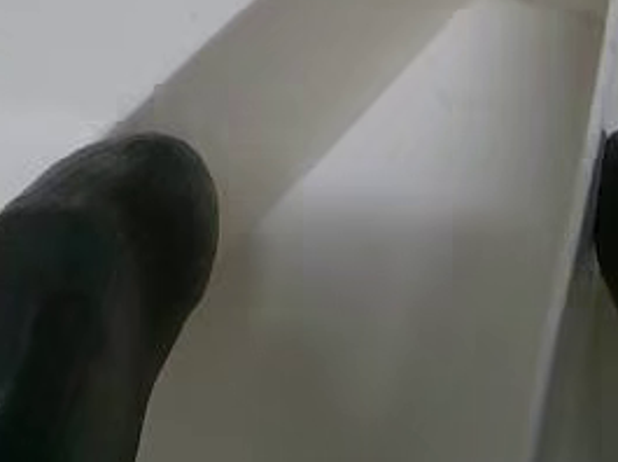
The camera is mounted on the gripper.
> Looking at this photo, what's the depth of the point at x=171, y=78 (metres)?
approximately 0.105 m
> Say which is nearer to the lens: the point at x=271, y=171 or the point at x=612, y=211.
the point at x=612, y=211
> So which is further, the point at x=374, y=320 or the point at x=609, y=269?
the point at x=374, y=320
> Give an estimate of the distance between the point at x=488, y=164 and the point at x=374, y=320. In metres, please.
approximately 0.026 m
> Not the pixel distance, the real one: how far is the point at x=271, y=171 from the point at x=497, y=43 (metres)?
approximately 0.036 m
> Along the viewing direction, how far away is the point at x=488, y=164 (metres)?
approximately 0.122 m
